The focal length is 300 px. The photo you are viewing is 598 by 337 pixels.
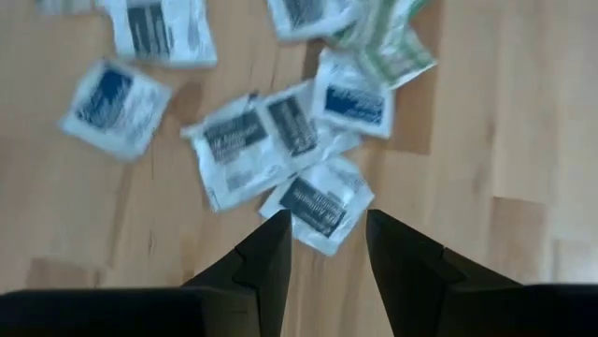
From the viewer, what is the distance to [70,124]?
0.564 ft

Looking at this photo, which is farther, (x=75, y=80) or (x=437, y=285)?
(x=75, y=80)

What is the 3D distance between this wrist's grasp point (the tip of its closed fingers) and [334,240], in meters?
0.07

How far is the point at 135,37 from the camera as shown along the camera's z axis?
0.18 metres

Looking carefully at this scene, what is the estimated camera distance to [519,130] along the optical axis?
0.653 ft

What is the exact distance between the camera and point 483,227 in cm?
19.1

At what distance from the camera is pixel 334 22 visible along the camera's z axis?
0.622ft

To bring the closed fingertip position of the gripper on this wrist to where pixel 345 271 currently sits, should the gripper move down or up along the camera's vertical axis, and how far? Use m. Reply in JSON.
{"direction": "down", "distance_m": 0.043}

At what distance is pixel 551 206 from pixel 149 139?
0.842 feet

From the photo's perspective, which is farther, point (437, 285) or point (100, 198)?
point (100, 198)

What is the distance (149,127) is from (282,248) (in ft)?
0.45

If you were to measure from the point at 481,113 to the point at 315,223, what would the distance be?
0.13m

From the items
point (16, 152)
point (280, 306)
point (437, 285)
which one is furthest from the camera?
point (16, 152)

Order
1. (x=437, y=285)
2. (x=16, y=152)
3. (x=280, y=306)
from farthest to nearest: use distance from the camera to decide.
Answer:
(x=16, y=152) → (x=280, y=306) → (x=437, y=285)

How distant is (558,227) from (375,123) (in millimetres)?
139

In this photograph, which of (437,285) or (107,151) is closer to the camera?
(437,285)

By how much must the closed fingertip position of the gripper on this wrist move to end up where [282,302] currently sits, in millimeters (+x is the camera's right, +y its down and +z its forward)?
(-17, 20, -22)

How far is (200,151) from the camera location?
17.6 centimetres

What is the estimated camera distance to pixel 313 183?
180 millimetres

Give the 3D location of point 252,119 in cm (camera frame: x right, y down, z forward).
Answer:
(-3.1, -2.9, 18.1)

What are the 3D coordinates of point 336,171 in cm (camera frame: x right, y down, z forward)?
(1.9, 0.2, 18.3)

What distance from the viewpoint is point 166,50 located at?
7.15 inches

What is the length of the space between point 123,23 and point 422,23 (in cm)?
18.8

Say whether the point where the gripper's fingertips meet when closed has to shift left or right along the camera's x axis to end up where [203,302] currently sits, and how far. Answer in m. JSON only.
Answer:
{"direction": "left", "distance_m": 0.022}

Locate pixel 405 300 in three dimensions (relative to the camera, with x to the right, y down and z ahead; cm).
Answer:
(2.5, 3.3, 7.5)

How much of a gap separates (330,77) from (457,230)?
4.89 inches

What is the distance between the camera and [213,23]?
0.612 feet
